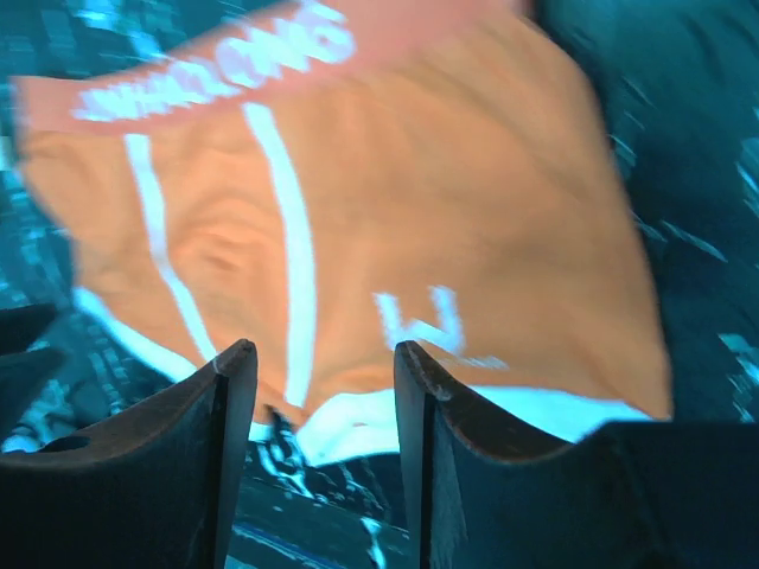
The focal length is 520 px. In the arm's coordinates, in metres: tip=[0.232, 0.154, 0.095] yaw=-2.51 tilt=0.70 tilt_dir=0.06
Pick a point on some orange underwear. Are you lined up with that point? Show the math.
Orange underwear: pixel (329, 186)
Going straight down, the gripper lands at: (434, 260)
Offset right in the image ≈ -0.051 m
Offset up in the image ≈ 0.020 m
Image right, in the arm's axes = (cos(yaw), sin(yaw)) = (cos(-2.51), sin(-2.51)) = (-0.807, -0.590)
Image up, in the arm's axes = (-sin(yaw), cos(yaw)) = (0.590, -0.807)
Move = offset right × image right + offset up × image up = -0.051 × (-0.807, -0.590) + 0.020 × (0.590, -0.807) = (0.053, 0.014) m
Target = tip + move = (0.232, 0.154) + (0.053, 0.014) = (0.285, 0.168) m
Length of the move = √(0.053² + 0.014²) = 0.055 m
Lined up (within 0.02 m)? 0.055 ≥ 0.02, so no
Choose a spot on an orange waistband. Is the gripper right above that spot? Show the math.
Orange waistband: pixel (305, 42)
Going straight down, the gripper lands at: (434, 260)
Offset right in the image ≈ -0.062 m
Offset up in the image ≈ 0.075 m
Image right, in the arm's axes = (cos(yaw), sin(yaw)) = (cos(-2.51), sin(-2.51)) = (-0.807, -0.590)
Image up, in the arm's axes = (-sin(yaw), cos(yaw)) = (0.590, -0.807)
Move = offset right × image right + offset up × image up = -0.062 × (-0.807, -0.590) + 0.075 × (0.590, -0.807) = (0.094, -0.024) m
Target = tip + move = (0.232, 0.154) + (0.094, -0.024) = (0.326, 0.130) m
Length of the move = √(0.094² + (-0.024)²) = 0.097 m
Lined up (within 0.02 m)? 0.097 ≥ 0.02, so no
